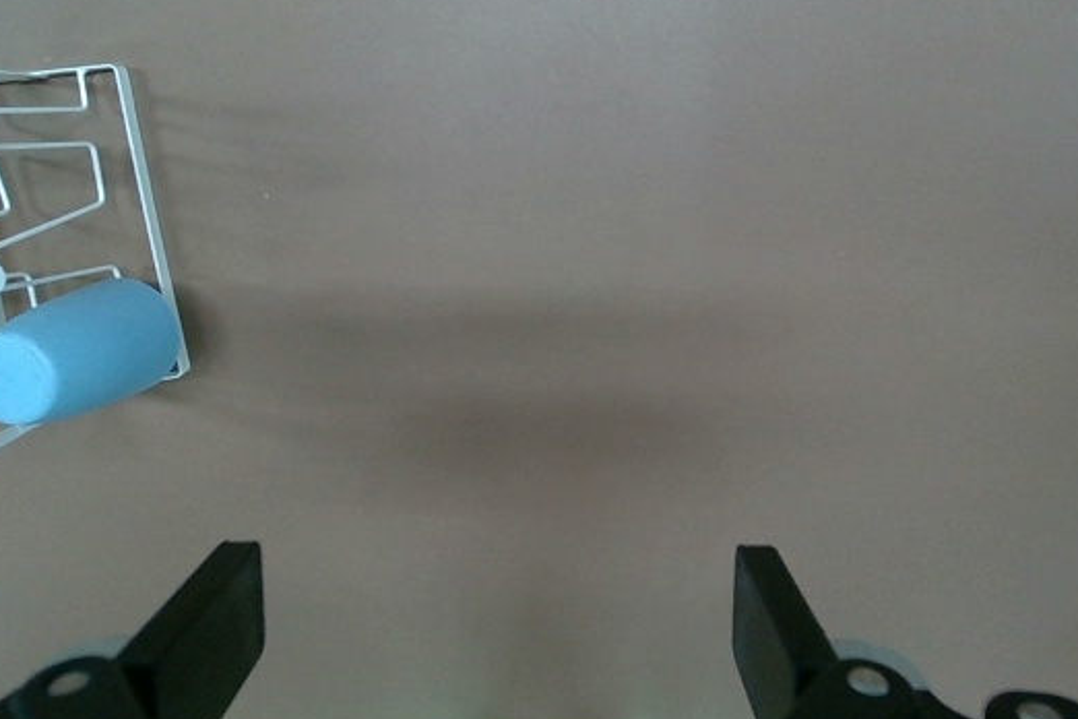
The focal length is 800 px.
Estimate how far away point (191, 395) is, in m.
0.602
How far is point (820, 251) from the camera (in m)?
0.580
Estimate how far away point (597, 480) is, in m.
0.614
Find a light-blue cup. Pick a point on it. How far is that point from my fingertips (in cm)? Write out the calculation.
Where the fingertips would meet: pixel (503, 561), depth: about 16.4 cm
Light-blue cup: pixel (100, 344), depth: about 47.0 cm
Forward = object depth - fingertip depth = 47.0 - 16.4 = 30.6 cm
Right of the fingertips: about -25.8 cm
Down from the fingertips: about -1.2 cm
Distance = sqrt(forward^2 + right^2 + down^2) = sqrt(30.6^2 + (-25.8)^2 + (-1.2)^2) = 40.0 cm
